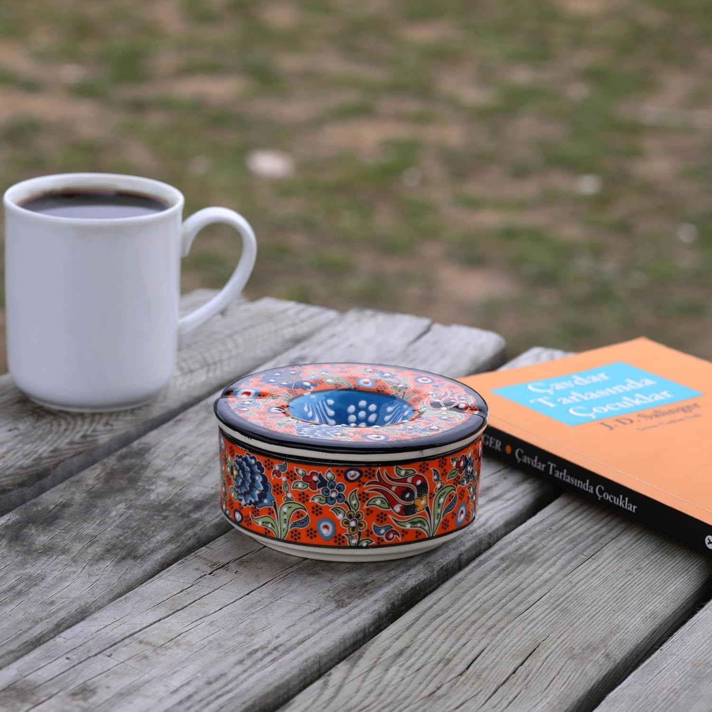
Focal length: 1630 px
How wide is the mug handle at (235, 276), for grasping purposes?
(a) 1.8 cm
(b) 3.4 cm

b

In the real world, how long is the blue label on book cover at (596, 394)?
(a) 20.2 cm
(b) 30.5 cm
(c) 13.5 cm
(d) 9.0 cm

d

Which is the far one, the mug handle at (235, 276) or the ashtray lid at (351, 410)?
(a) the ashtray lid
(b) the mug handle

b

From where this photo was taken, how far away is the blue center of ashtray lid at (350, 408)?
(a) 126.9 cm
(b) 63.5 cm

b

Looking at this picture, how long is the blue center of ashtray lid at (350, 408)?
(a) 45.2 cm
(b) 4.9 cm
(c) 10.2 cm
(d) 21.5 cm

b

What's the end-to-end length of the black coffee at (94, 203)?
(a) 3.7 cm
(b) 2.1 cm
(c) 6.8 cm
(d) 1.1 cm

c

Before I do anything, I need to know how wide the ceramic ashtray at (350, 459) is.
(a) 9.4 cm
(b) 15.3 cm

a

